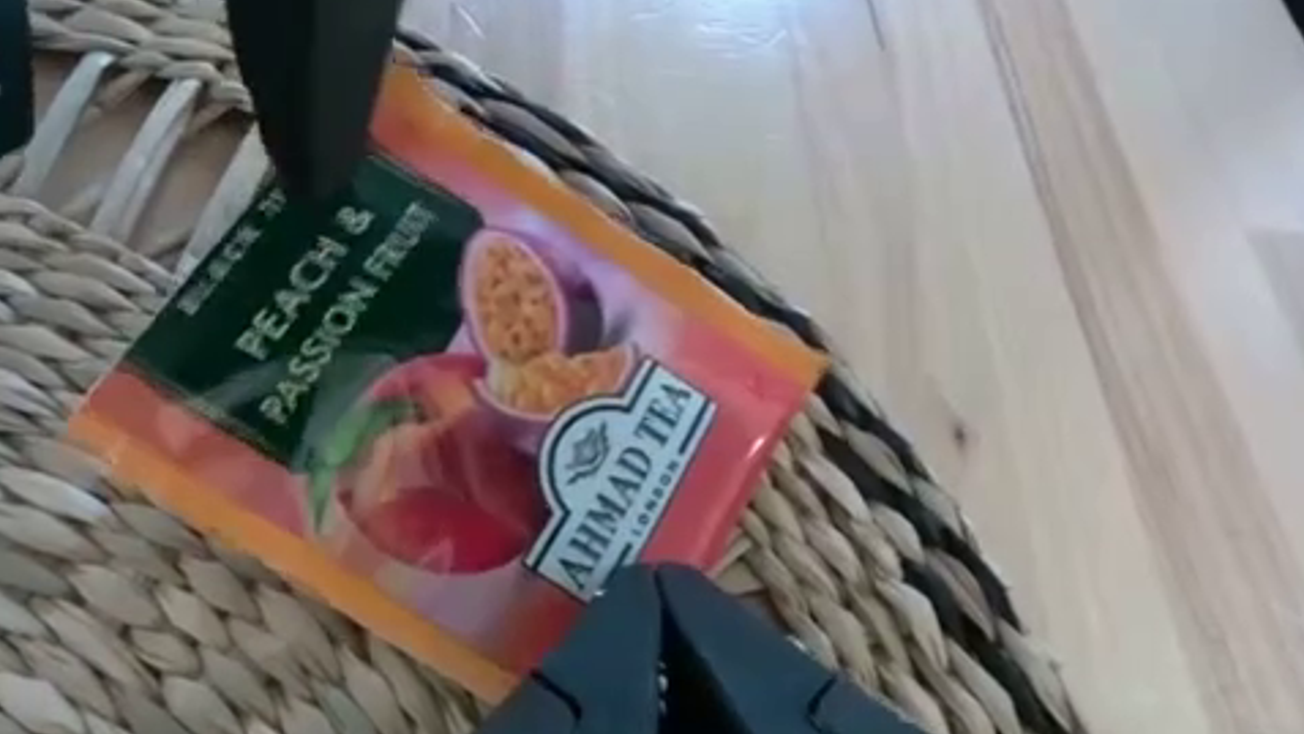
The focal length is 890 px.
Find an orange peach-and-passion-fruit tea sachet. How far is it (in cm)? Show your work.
Pixel: (443, 397)
Opposite edges: (320, 593), (591, 206)
Apparent span = √((591 - 320)² + (593 - 206)²) = 472 px
True span ≈ 6.3 cm
Depth = focal length × true span / apparent span = 890 × 6.3 / 472 = 11.9 cm
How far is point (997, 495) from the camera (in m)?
0.134
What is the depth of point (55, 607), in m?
0.103
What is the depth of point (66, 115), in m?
0.134
